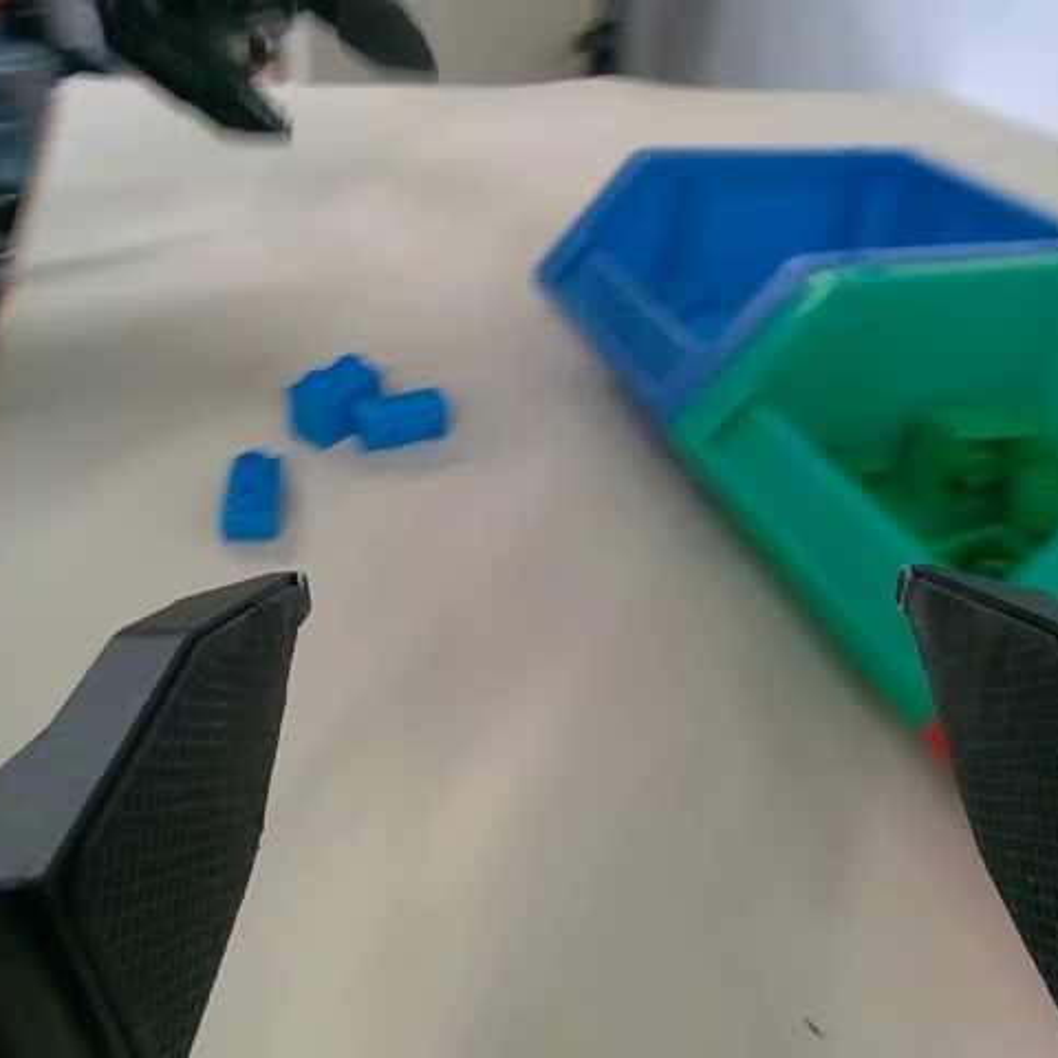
- Find the small blue block located at [254, 501] in the image. Is the blue bin located at [695, 241] to the right or left of it?
A: right
B: left
- A
- To get to the blue bin located at [695, 241], what vertical direction in the photo does the small blue block located at [254, 501] need to move in?
A: down
B: up
- B
- Is the small blue block located at [254, 501] too wide to be grasped by fingers that can open only to 4 cm?
A: No
B: Yes
- A
